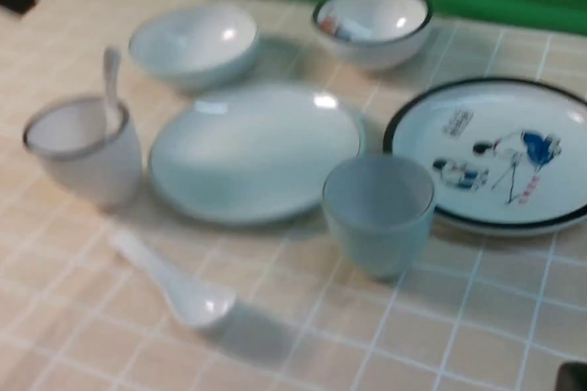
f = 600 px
> Does a 4 centimetres opening suffice to grasp the plain cup located at x=379, y=185 across its width? Reply YES or NO.
NO.
> Say how far the plain white spoon located at x=202, y=303 is from the plain cup located at x=379, y=185. (in cm)
14.8 centimetres.
